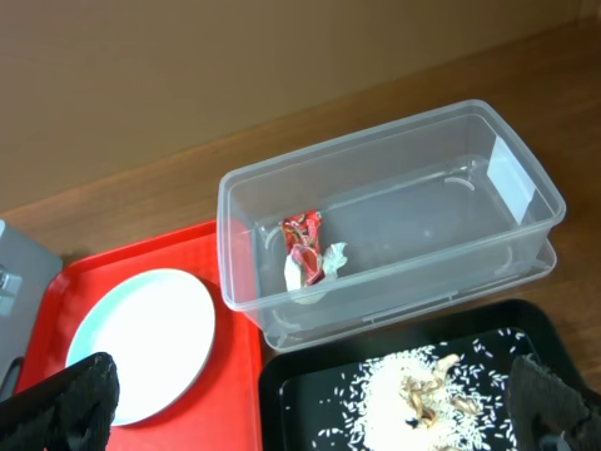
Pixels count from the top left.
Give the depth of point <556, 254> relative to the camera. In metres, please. ~0.421 m
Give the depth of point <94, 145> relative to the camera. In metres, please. ~0.667 m
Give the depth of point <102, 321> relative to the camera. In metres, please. ~0.508 m
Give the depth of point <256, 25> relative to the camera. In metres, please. ~0.573 m
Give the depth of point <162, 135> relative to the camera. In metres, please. ~0.676 m
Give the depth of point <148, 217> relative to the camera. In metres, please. ~0.621 m
